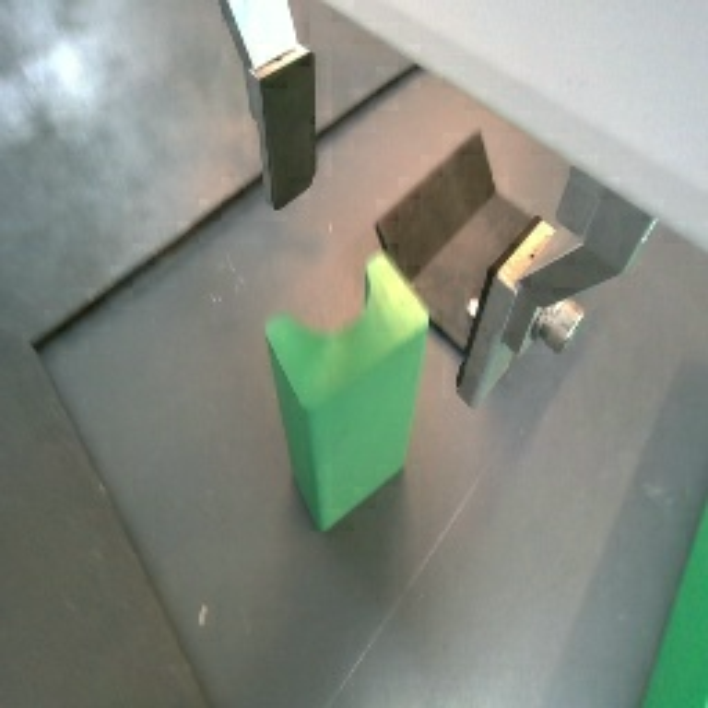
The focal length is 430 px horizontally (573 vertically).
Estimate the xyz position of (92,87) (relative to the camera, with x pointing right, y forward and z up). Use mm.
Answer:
(-179, 303, 143)

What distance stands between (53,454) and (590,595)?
0.291 meters

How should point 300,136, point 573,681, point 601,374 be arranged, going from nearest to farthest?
point 300,136 → point 573,681 → point 601,374

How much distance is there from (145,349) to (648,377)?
13.25 inches

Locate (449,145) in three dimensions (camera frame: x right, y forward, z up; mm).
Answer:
(95, 397, 146)

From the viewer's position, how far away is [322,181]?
374mm

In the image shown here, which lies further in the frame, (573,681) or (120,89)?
(120,89)

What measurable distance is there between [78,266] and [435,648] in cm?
29.0

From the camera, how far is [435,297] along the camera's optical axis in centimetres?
30.5

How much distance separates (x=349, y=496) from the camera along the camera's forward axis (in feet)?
0.756

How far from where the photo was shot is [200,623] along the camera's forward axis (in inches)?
8.56

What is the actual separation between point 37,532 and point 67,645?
0.047 m

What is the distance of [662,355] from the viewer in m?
0.290

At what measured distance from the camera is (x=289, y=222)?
1.148 ft

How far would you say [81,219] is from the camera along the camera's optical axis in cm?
29.9

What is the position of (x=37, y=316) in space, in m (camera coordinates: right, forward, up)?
(-0.206, 0.287, 0.020)

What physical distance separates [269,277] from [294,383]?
0.174 meters

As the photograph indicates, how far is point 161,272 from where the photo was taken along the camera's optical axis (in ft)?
1.068

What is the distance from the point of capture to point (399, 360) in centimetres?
17.7

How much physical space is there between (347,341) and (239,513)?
0.118m

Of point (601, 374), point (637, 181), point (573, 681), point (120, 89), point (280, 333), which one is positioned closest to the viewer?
point (637, 181)

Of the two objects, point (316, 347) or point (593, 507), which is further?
point (593, 507)
